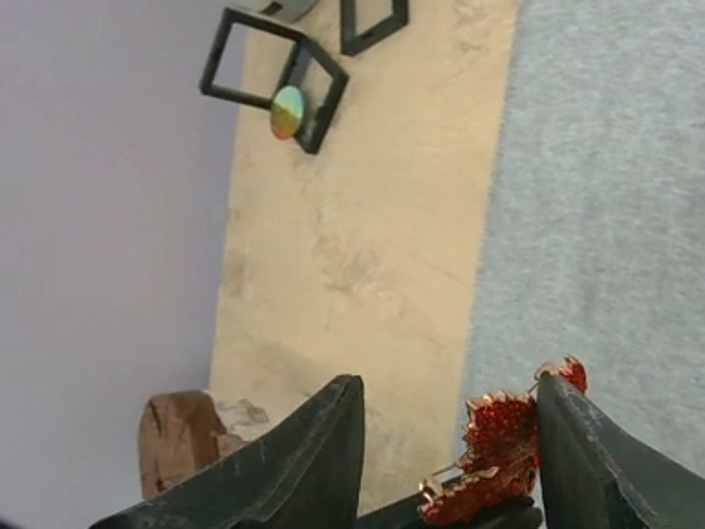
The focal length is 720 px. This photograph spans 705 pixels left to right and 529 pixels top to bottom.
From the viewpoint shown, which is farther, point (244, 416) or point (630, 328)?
point (244, 416)

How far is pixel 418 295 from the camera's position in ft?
1.53

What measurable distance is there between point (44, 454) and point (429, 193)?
0.44 metres

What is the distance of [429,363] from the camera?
453 millimetres

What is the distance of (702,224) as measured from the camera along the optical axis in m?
0.30

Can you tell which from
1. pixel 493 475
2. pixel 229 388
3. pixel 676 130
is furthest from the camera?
pixel 229 388

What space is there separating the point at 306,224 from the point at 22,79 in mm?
265

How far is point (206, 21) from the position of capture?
70.9cm

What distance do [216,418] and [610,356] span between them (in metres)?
0.28

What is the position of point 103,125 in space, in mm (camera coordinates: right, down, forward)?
(-215, -121, 673)

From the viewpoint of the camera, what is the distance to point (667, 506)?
0.07m

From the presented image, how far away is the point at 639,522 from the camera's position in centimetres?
6.9

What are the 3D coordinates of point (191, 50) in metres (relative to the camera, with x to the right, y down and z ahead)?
(-0.147, -0.198, 0.706)

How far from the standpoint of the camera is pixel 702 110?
1.015 ft

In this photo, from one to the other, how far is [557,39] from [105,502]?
590mm

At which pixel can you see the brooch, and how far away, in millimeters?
(495,445), 147 millimeters

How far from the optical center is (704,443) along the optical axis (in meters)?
0.29

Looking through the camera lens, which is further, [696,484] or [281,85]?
[281,85]
